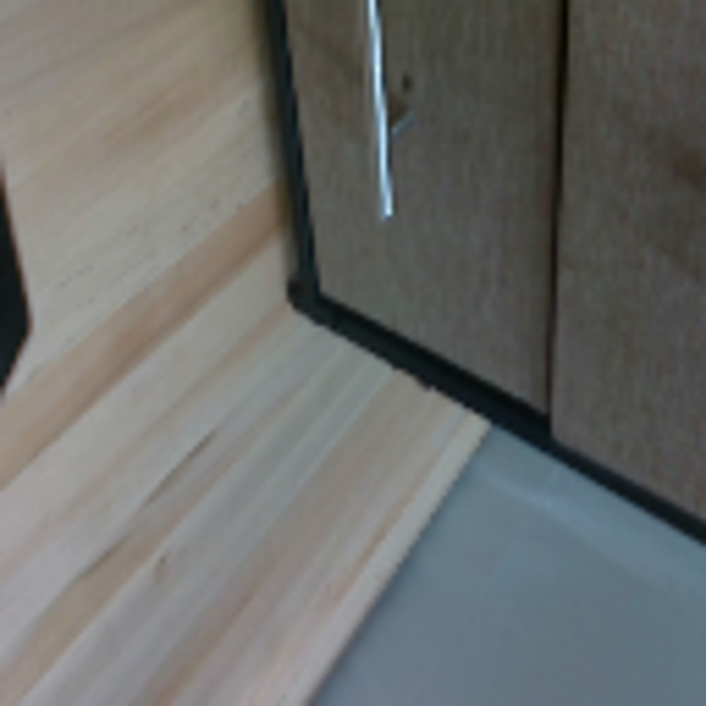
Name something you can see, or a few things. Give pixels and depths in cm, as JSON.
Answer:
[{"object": "silver bar", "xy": [377, 113], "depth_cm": 40.0}]

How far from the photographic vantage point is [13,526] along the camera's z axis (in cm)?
42.6

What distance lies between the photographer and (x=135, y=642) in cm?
51.6

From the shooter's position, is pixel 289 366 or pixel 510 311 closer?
pixel 510 311

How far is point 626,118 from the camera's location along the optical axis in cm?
31.9

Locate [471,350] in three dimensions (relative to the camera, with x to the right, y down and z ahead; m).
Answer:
(0.077, 0.000, 0.447)

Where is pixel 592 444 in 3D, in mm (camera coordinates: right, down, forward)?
(138, 40, 396)

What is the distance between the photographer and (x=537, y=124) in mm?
357

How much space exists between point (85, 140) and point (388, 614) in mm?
526

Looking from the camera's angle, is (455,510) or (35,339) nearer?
(35,339)

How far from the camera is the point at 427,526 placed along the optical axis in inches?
32.86

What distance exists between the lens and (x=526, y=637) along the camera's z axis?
76.0cm

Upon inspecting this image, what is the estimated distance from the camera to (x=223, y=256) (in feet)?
1.658

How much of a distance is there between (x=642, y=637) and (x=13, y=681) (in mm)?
621

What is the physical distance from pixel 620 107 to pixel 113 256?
30.6 cm

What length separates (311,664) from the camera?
69.5 cm

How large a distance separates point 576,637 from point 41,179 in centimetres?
63.8
